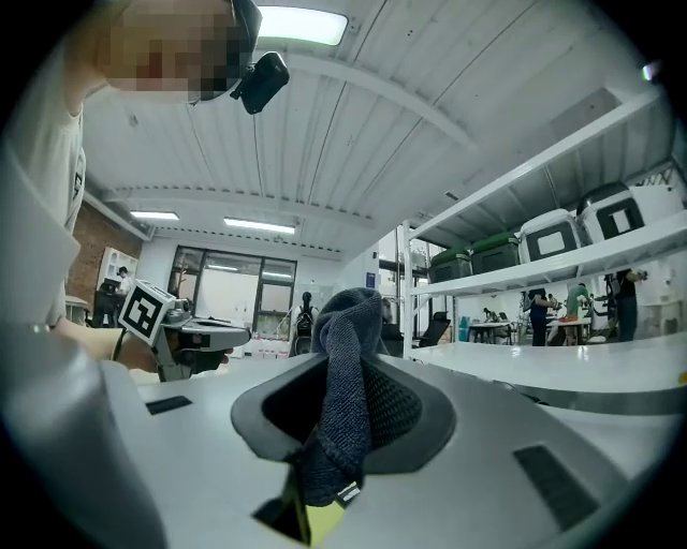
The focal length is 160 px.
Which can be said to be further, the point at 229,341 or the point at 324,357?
the point at 229,341

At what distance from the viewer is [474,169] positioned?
116.8cm

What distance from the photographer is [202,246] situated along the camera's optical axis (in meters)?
3.593

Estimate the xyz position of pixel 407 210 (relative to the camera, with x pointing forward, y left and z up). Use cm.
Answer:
(212.8, -90.2, 91.6)

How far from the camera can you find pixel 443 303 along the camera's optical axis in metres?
6.031

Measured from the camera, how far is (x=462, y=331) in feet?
15.058

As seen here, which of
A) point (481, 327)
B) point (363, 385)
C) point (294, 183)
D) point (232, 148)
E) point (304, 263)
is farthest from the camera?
point (304, 263)

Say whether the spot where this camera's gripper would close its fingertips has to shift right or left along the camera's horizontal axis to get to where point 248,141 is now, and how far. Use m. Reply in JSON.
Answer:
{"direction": "left", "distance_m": 1.028}

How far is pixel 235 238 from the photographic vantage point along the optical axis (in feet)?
12.376

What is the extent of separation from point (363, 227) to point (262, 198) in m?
1.731

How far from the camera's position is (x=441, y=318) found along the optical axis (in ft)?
7.908

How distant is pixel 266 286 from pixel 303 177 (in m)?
3.050

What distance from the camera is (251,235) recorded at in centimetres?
371.2

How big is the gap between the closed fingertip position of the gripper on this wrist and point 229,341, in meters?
0.199

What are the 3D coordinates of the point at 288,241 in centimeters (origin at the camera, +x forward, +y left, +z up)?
(405.1, 143.3, 87.1)

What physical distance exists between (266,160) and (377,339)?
89.63 inches

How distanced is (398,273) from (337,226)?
3123 mm

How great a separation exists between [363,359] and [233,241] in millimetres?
4788

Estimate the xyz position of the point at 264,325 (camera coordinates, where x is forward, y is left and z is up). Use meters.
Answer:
(3.814, 2.007, -1.277)

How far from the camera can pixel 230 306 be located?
3632mm

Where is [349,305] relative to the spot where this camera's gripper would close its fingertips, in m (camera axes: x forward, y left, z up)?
(0.018, -0.011, 0.030)

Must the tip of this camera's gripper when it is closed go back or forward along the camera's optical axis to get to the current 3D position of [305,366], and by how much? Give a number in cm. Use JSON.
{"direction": "back", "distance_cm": 2.7}

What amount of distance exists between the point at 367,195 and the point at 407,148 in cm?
90.8

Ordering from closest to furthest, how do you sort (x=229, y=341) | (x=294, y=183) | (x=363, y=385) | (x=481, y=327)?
1. (x=363, y=385)
2. (x=229, y=341)
3. (x=294, y=183)
4. (x=481, y=327)

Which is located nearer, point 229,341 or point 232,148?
point 229,341

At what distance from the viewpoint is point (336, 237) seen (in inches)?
144.72

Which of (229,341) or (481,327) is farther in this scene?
(481,327)
